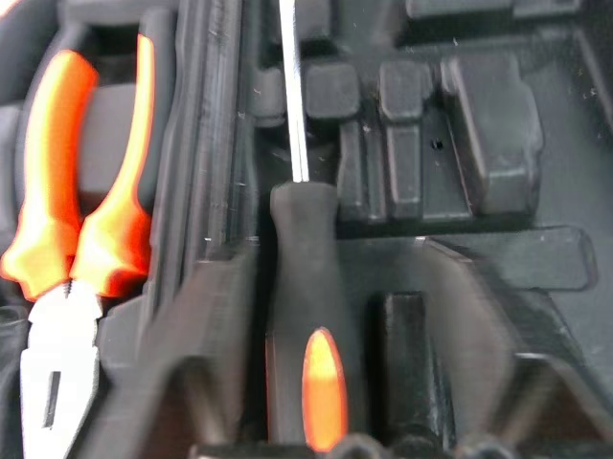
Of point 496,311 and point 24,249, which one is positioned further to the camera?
point 24,249

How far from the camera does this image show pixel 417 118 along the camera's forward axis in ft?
0.36

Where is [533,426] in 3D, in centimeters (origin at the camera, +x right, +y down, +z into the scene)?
(3.8, 3.3, 6.2)

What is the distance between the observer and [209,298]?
0.262 feet

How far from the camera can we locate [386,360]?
0.10 m

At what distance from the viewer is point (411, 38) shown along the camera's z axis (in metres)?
0.13

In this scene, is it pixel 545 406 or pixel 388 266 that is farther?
pixel 388 266

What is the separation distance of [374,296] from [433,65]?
0.07 meters

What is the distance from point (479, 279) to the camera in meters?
0.08

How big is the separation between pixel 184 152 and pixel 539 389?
0.10 m

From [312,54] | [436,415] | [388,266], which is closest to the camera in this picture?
[436,415]

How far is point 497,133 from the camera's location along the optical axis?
103mm

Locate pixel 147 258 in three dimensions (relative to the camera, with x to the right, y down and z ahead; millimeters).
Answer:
(-45, 8, 109)

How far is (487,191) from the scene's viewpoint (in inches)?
3.97

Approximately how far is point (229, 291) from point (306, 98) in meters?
0.07

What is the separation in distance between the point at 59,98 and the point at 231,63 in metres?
0.06

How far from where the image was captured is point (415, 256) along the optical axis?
11.2 centimetres

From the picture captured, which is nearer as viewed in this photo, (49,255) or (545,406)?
(545,406)

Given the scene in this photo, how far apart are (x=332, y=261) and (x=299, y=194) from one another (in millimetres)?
21

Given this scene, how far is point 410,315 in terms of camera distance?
0.10 m

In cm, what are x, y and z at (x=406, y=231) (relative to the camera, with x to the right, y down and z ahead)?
(2.9, 0.0, 11.2)

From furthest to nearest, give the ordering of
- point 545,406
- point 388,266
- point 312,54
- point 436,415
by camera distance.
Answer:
point 312,54
point 388,266
point 436,415
point 545,406

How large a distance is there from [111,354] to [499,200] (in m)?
0.11
